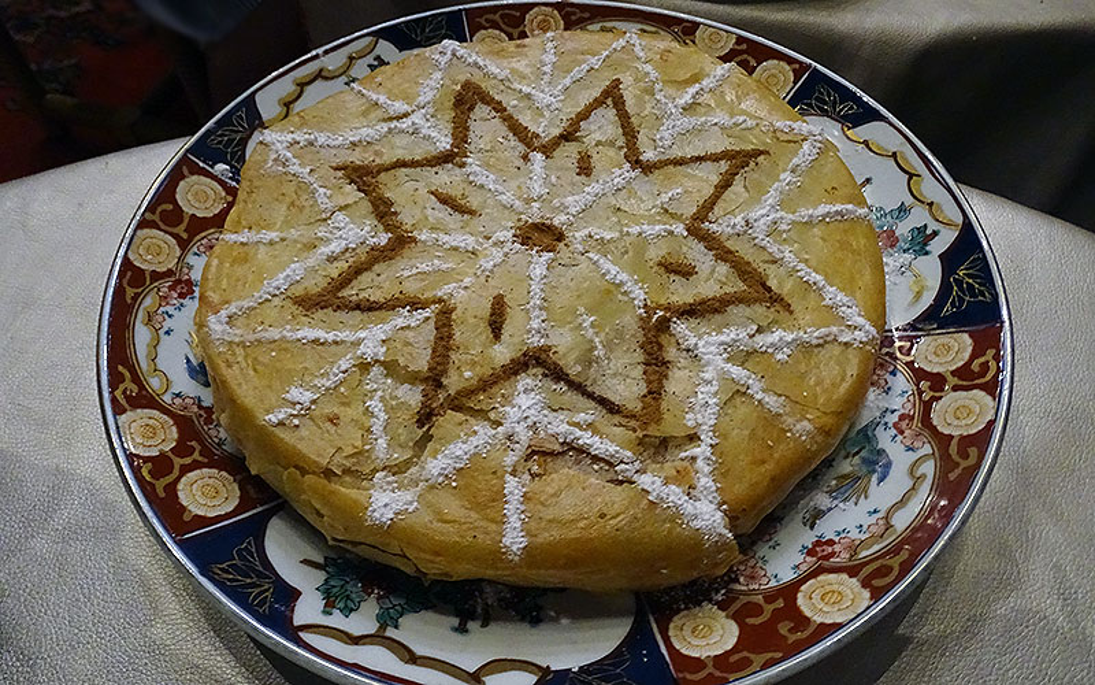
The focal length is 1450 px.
From where the picture was taken, the round cake at (542, 311) is about 59 centimetres away.
The spot at (479, 388) appears at a camera distance of 57 centimetres.
The distance from the camera to the spot at (850, 347) comes out to 59 centimetres.
The z-distance from the camera to the spot at (936, 400) is 60 centimetres.
From where the picture was taken, the spot at (919, 508) is about 57 centimetres away.
The estimated distance from the spot at (936, 400) to the round cake at (542, 311) is 17 centimetres.
The Euclidean distance from the spot at (919, 508) to the spot at (479, 388) measures 18 centimetres.
